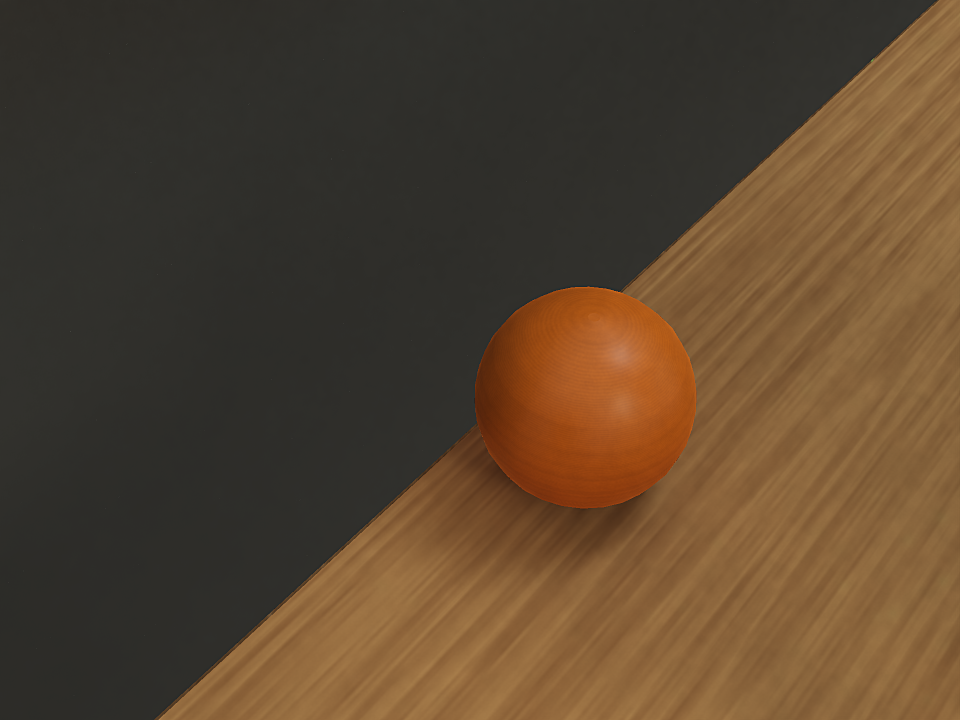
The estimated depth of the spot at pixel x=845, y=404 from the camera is 16.9 in.
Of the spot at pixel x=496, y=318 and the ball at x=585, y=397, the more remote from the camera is the spot at pixel x=496, y=318.
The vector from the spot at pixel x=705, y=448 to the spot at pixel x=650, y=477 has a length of 2.1 in.
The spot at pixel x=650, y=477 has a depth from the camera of 14.4 in.
